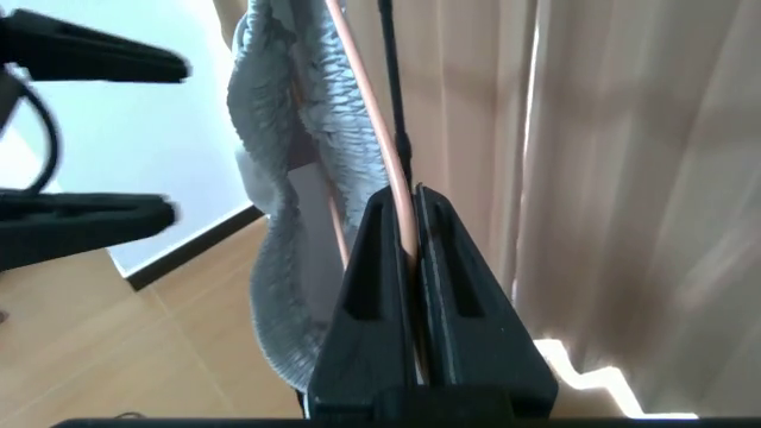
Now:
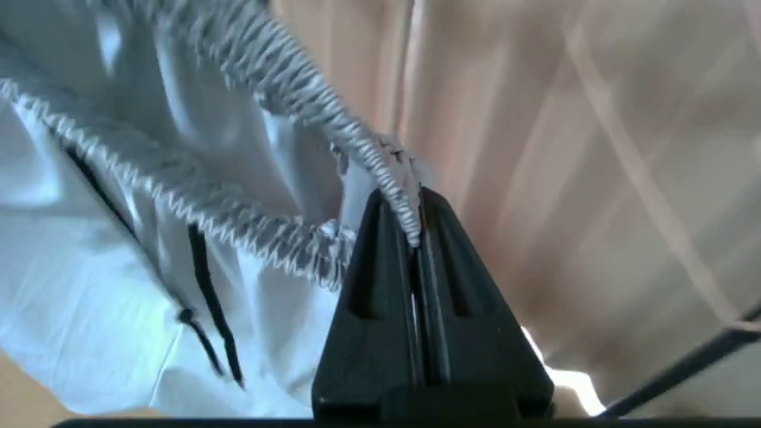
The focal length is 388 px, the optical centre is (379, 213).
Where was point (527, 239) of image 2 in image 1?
[682, 311]
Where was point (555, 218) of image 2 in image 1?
[715, 286]
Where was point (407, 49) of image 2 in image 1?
[522, 134]
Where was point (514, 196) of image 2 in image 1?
[658, 265]
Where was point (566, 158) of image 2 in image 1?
[718, 222]
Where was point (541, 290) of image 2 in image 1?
[712, 371]
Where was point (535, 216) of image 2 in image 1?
[688, 286]
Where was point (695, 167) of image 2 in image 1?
out of view
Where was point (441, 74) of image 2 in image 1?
[560, 153]
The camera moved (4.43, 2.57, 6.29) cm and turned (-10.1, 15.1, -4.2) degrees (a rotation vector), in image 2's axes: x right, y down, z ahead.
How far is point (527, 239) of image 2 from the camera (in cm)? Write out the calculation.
In image 1: (682, 311)
Lens distortion: small
Without the rotation = (682, 311) rotated by (10.1, -15.1, 4.2) degrees = (533, 247)
Parallax in y = 247 − 239 = 8 px, too small to triangulate
Estimated depth ≈ 90.7 cm
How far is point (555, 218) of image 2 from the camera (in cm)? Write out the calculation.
In image 1: (715, 286)
Lens distortion: small
Without the rotation = (715, 286) rotated by (10.1, -15.1, 4.2) degrees = (560, 227)
Parallax in y = 227 − 218 = 9 px, too small to triangulate
Estimated depth ≈ 82.3 cm
